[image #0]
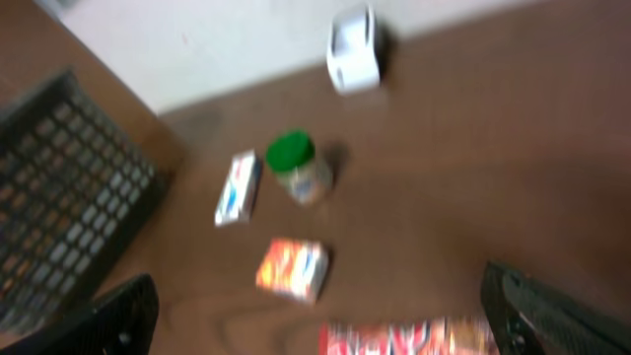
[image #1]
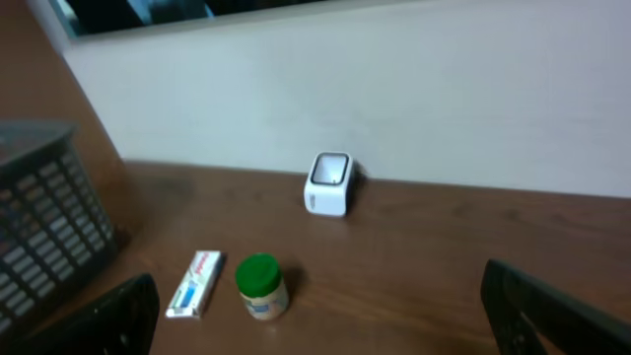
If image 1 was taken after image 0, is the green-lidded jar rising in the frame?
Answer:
No.
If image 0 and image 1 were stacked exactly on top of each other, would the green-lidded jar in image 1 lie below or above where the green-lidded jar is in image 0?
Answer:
Below.
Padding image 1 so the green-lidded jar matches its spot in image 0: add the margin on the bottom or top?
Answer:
Bottom.
